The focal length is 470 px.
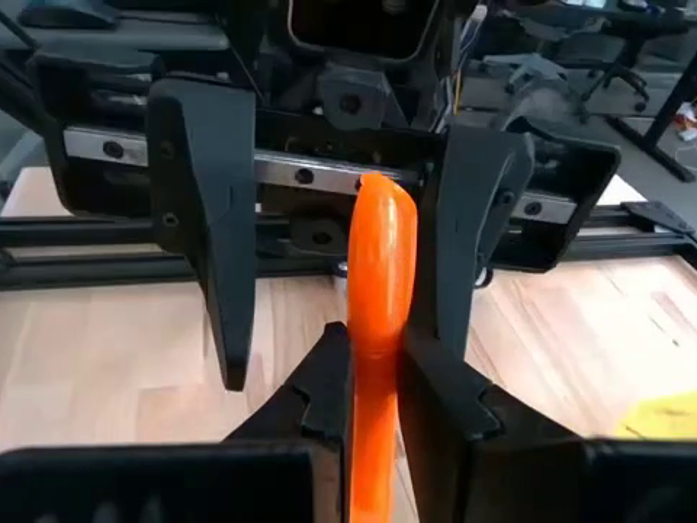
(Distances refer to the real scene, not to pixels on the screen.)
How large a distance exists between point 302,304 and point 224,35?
499 mm

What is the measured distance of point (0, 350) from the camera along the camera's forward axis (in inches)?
12.87

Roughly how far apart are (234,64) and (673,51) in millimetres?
3759

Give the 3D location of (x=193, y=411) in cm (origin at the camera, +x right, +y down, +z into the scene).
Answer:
(-10.6, 10.3, 31.8)

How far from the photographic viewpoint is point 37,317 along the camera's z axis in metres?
0.35

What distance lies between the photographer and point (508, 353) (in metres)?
0.40

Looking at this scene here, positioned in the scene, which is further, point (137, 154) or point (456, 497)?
point (137, 154)

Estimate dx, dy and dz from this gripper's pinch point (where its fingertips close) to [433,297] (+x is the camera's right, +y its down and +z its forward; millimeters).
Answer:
(13, -10, 2)

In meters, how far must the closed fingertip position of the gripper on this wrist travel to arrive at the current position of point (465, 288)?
0.03

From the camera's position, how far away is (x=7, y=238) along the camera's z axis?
385 mm

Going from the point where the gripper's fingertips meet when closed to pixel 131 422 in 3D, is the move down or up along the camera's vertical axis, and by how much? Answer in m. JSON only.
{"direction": "down", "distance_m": 0.088}

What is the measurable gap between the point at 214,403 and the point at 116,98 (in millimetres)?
238

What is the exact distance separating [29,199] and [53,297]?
0.471 feet

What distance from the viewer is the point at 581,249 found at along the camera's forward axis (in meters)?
0.51

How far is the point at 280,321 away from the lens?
0.39m

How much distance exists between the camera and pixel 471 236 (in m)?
0.12

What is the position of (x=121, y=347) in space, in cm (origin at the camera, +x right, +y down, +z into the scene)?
(-17.1, 6.5, 34.6)

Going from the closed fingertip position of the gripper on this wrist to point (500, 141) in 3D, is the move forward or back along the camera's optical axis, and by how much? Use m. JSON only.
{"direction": "forward", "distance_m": 0.028}

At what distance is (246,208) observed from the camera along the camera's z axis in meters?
0.11

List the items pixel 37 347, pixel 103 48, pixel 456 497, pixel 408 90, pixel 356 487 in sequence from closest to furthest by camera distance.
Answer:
pixel 456 497
pixel 356 487
pixel 103 48
pixel 408 90
pixel 37 347

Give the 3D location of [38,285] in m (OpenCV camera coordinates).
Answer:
(-0.254, 0.019, 0.372)

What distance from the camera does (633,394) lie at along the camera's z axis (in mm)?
390

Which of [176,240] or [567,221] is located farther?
[567,221]

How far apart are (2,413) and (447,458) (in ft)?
1.11

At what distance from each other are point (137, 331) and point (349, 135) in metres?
0.28

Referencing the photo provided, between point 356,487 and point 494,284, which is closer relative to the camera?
point 356,487

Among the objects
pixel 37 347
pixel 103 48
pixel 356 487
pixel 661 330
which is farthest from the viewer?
pixel 661 330
